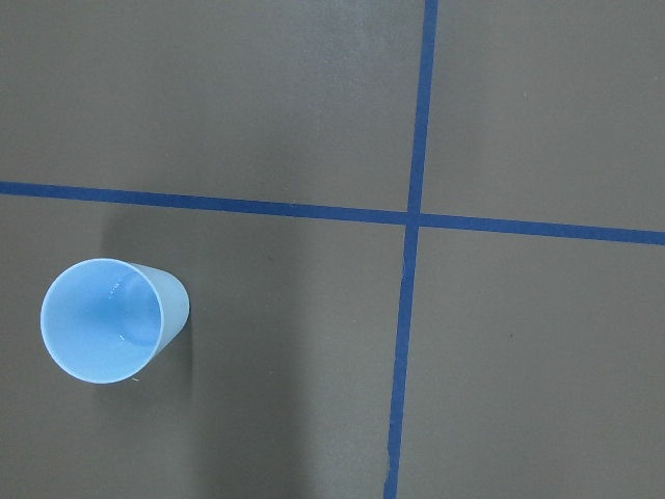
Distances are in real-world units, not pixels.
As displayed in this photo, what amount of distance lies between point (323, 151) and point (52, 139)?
0.215 m

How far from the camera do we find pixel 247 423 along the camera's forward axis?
377 millimetres

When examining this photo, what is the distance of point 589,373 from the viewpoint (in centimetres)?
37.1

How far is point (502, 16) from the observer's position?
0.369 metres

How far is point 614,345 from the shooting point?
0.371m

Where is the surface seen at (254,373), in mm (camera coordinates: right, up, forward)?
(-62, -99, 377)

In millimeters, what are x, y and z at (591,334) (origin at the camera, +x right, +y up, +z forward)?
(201, -67, 371)

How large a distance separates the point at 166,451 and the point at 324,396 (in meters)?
0.133

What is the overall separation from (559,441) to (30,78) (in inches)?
19.84

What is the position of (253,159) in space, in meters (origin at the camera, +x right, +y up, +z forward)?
(-0.062, 0.069, 0.375)

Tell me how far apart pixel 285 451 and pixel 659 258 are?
12.89 inches

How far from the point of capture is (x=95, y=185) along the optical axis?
37.8 cm

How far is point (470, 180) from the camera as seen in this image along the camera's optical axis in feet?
1.218

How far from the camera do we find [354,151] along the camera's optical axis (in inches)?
14.69

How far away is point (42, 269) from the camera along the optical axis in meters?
0.381

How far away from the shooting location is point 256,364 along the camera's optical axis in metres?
0.377

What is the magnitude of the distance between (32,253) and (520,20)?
0.424m

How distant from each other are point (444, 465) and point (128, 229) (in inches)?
12.19
